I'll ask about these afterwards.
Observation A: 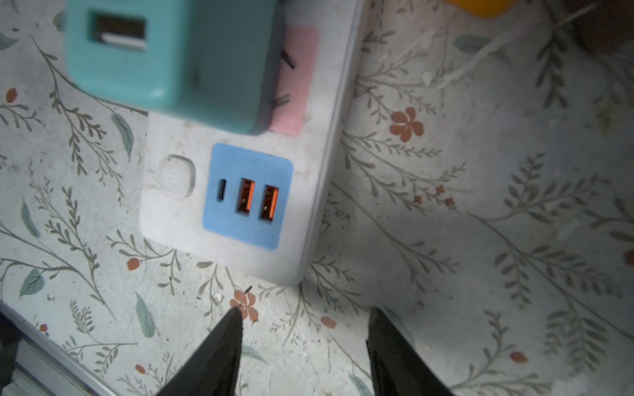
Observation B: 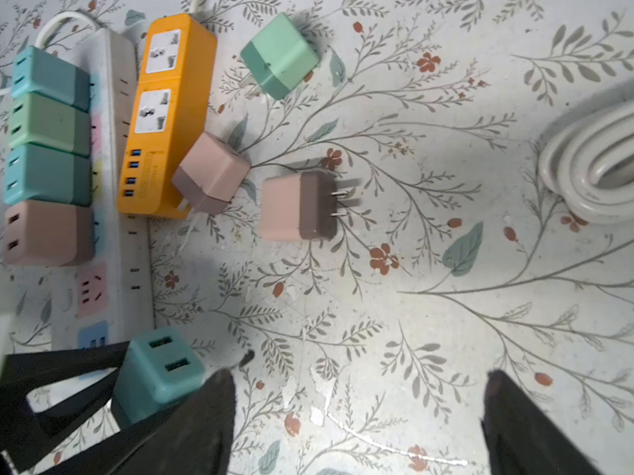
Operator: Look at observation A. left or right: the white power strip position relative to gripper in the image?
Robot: left
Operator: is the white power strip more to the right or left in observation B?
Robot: left
